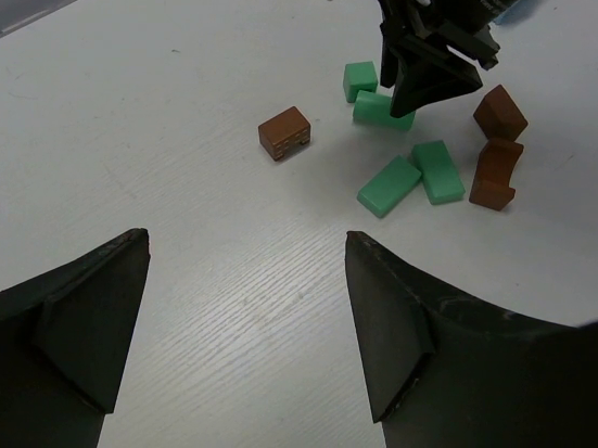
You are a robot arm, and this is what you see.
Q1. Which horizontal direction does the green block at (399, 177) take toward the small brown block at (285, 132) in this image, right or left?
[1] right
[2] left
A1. 2

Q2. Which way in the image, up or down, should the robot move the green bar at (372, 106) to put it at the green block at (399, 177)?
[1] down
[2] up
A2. 1

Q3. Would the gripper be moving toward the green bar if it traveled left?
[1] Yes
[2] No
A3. 2

